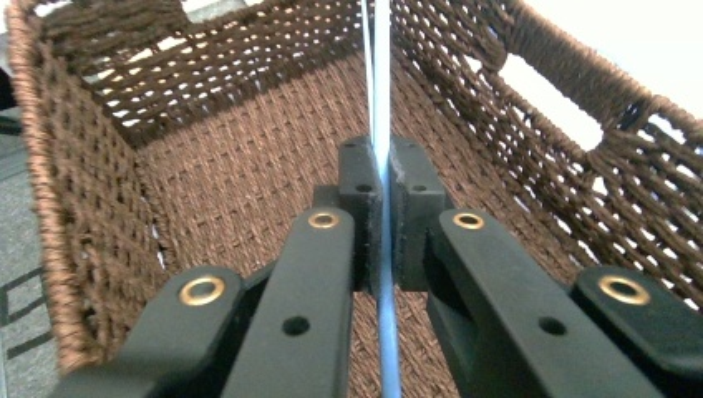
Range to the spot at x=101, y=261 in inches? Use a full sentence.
As far as I can tell, the spot at x=101, y=261 is 6.0 in from the camera.
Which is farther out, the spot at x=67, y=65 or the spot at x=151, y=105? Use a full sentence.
Out of the spot at x=67, y=65 and the spot at x=151, y=105, the one further from the camera is the spot at x=151, y=105.
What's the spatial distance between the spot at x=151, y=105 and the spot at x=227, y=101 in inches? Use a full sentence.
The spot at x=227, y=101 lies at a distance from the spot at x=151, y=105 of about 2.3 in.
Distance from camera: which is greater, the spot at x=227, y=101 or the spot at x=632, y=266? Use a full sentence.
From the camera's viewpoint, the farther of the spot at x=227, y=101 and the spot at x=632, y=266 is the spot at x=227, y=101.
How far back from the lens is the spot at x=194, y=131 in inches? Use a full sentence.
The distance between the camera and the spot at x=194, y=131 comes out to 11.7 in.
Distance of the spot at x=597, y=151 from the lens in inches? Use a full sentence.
From where the picture was taken, the spot at x=597, y=151 is about 7.9 in away.
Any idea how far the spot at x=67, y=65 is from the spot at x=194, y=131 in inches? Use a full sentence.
The real-world distance between the spot at x=67, y=65 and the spot at x=194, y=131 is approximately 3.6 in.
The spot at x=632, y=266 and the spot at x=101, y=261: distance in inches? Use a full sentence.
The spot at x=632, y=266 and the spot at x=101, y=261 sit about 11.0 in from each other.
